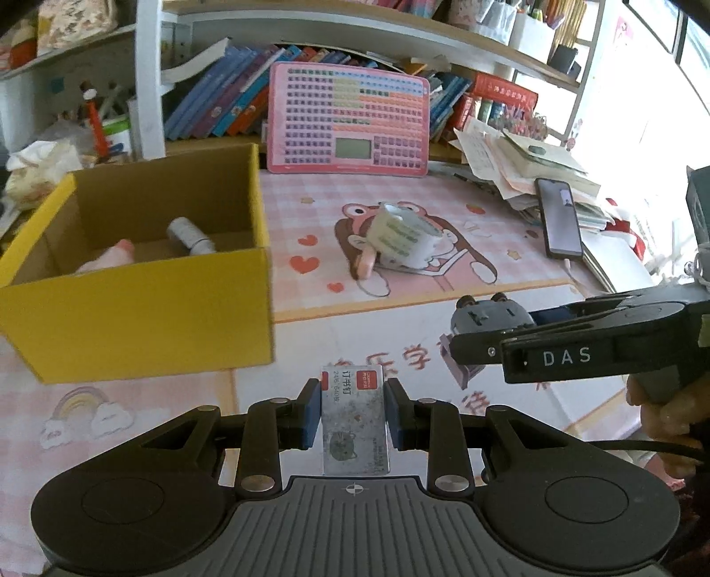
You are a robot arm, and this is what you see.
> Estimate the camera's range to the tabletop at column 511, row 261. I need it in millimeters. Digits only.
457
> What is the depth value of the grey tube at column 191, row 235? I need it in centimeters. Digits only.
33
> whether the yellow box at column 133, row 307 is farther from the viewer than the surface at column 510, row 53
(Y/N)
N.
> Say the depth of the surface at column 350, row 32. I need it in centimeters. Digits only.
59
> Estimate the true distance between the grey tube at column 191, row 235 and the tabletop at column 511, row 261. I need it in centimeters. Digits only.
44
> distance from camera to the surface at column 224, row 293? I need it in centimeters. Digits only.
20
